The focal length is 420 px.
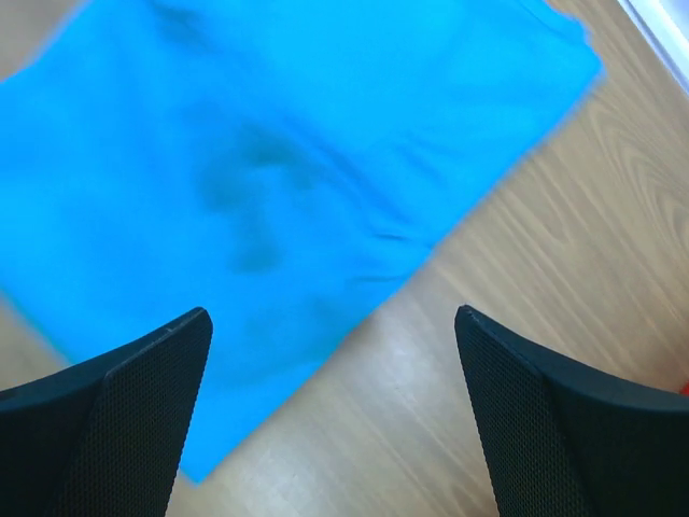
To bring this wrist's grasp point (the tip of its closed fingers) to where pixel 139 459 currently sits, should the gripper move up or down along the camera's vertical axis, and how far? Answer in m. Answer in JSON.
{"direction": "down", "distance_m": 0.027}

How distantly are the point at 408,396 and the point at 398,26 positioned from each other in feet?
0.76

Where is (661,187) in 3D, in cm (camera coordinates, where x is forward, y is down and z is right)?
(29.0, -5.1, 21.8)

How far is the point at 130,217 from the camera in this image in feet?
0.82

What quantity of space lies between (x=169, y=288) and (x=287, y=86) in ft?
0.46

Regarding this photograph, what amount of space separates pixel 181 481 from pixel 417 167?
24.4 centimetres

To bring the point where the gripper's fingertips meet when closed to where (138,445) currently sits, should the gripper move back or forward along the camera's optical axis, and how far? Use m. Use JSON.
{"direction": "back", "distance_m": 0.051}

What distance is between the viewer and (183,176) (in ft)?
0.83

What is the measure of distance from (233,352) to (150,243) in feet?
0.27

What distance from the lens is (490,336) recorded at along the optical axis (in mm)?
114

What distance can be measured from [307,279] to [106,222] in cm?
12.4

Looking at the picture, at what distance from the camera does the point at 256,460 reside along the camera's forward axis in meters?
0.26

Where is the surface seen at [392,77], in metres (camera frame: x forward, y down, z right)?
(0.261, -0.114, 0.028)

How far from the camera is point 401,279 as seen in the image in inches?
10.56

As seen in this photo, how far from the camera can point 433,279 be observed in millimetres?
273

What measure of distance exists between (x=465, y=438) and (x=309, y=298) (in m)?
0.14

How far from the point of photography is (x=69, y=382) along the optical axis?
0.276 ft

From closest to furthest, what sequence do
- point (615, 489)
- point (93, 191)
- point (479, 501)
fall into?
point (615, 489), point (93, 191), point (479, 501)

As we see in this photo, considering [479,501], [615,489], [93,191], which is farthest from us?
[479,501]

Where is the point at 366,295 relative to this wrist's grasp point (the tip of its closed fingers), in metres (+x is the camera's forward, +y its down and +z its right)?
(0.116, 0.002, 0.018)

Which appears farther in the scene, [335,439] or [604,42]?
[604,42]

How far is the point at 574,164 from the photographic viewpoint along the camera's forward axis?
0.28 meters

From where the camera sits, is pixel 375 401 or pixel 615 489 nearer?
pixel 615 489

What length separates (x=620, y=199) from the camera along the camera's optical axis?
0.29 metres

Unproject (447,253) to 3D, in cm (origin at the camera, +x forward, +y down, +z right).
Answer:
(27.4, -0.5, 6.5)

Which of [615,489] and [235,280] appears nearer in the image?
[615,489]

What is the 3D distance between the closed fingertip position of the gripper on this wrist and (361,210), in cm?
12.7
